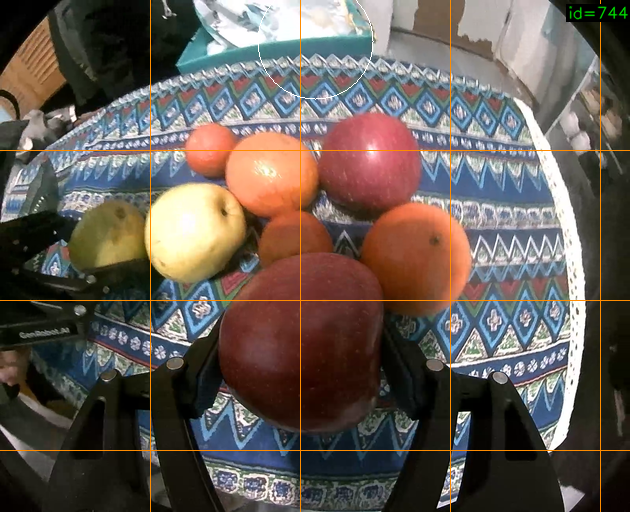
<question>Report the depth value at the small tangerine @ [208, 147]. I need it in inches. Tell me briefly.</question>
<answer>Roughly 6.4 inches from the viewpoint.</answer>
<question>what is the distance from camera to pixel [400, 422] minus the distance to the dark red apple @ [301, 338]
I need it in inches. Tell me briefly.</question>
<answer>Around 2.0 inches, I think.</answer>
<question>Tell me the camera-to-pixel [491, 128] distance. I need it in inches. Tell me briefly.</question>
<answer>The camera is 6.8 inches from pixel [491, 128].</answer>
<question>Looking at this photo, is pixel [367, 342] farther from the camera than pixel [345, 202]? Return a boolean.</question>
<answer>false</answer>
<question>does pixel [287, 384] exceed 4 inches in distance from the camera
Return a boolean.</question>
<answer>false</answer>
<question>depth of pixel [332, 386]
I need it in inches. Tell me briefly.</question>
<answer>2.6 inches.</answer>
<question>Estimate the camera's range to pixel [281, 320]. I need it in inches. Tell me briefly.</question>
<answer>About 2.8 inches from the camera.</answer>
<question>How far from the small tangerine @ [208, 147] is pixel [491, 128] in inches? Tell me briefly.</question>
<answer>Estimated: 10.8 inches.</answer>
